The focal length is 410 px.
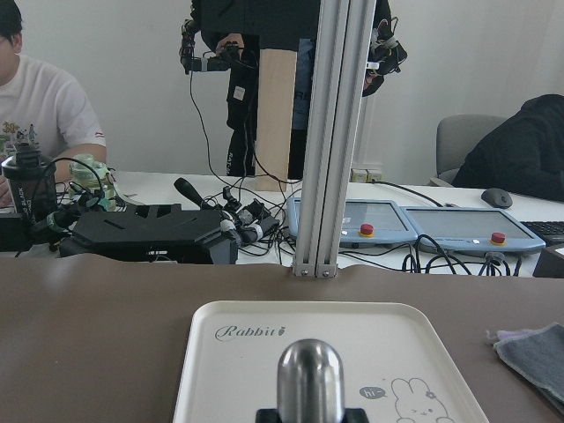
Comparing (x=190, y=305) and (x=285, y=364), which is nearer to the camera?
(x=285, y=364)

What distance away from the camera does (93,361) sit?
45.1 cm

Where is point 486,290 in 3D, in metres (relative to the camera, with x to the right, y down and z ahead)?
(0.315, 0.118, 0.633)

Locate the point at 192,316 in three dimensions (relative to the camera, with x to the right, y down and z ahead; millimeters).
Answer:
(-116, 133, 531)

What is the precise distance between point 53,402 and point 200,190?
82.1 centimetres

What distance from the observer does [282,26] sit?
1029mm

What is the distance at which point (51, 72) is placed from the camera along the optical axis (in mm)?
1258

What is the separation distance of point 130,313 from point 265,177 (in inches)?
28.71

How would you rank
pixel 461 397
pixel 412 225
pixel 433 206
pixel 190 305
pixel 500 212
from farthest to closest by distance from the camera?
pixel 433 206, pixel 500 212, pixel 412 225, pixel 190 305, pixel 461 397

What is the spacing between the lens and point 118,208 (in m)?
0.969

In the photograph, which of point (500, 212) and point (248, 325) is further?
point (500, 212)

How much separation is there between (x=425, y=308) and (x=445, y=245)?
1.254 ft

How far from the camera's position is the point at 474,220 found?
3.467 feet

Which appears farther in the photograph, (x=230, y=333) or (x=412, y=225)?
(x=412, y=225)

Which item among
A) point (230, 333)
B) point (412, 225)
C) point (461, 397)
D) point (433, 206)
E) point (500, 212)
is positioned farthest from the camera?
point (433, 206)

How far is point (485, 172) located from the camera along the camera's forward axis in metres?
1.559

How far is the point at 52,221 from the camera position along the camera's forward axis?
778 mm

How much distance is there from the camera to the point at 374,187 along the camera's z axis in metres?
1.298

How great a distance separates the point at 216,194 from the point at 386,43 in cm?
63.8

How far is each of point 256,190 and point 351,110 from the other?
70.7cm

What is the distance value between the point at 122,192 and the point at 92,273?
0.591 meters

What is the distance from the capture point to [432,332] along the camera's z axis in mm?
516

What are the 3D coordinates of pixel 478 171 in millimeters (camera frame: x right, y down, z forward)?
(773, -168, 1619)
